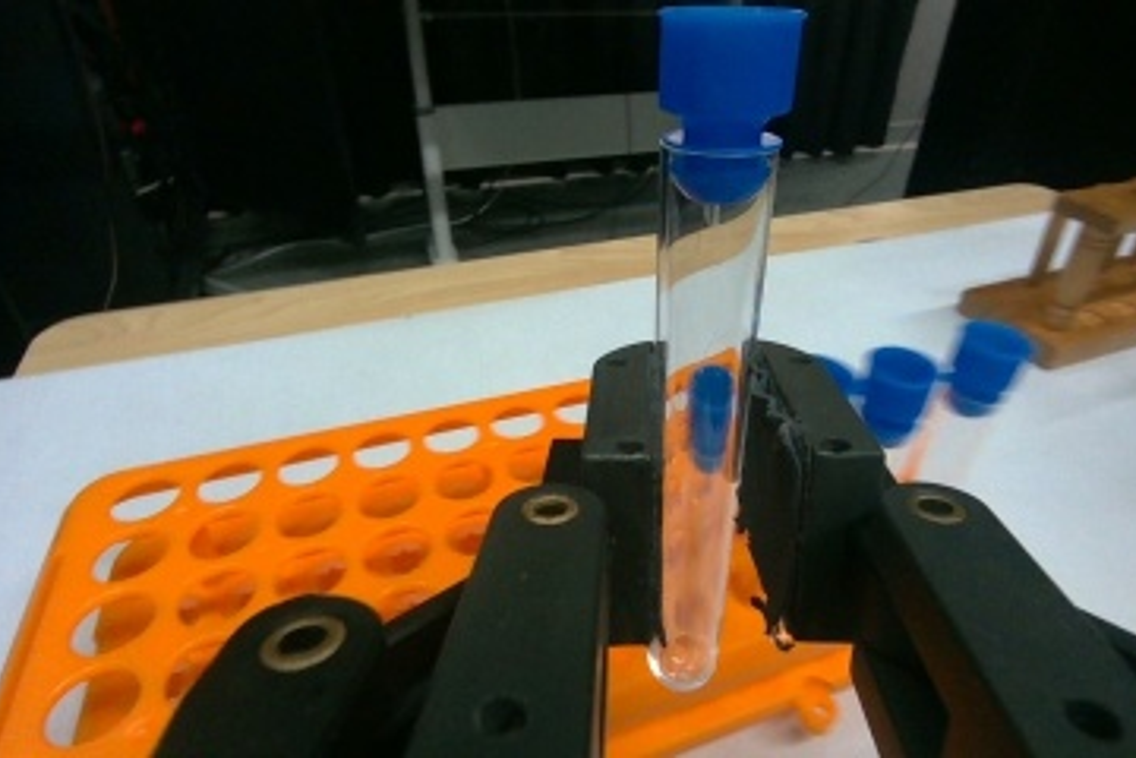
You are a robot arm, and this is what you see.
To end up at the blue-capped test tube near (727, 45), does the blue cap near (998, 348) have to move farther from the camera or closer to it? Answer: closer
if the fingers only open to 2.7 cm, is the blue cap near (998, 348) too wide for them? Write 1 for yes and 0 for no. Answer: 0
To bring the blue-capped test tube near (727, 45) to the orange rack near (342, 513), should the robot move it toward the left or the right side of the image? Answer: left
If the robot picked up the blue-capped test tube near (727, 45) and carried it over to the blue cap near (998, 348), would it move up or down in the image? Answer: down
Reply with right or left: which side of the blue-capped test tube near (727, 45) is the blue cap near (998, 348) on in the image? Answer: right
The blue-capped test tube near (727, 45) doesn't move, so does the orange rack near (342, 513) have to travel farther from the camera or closer to the camera to get to it? Answer: closer
To put the blue-capped test tube near (727, 45) at the orange rack near (342, 513), which way in the frame must it move? Answer with up or down. Answer: down
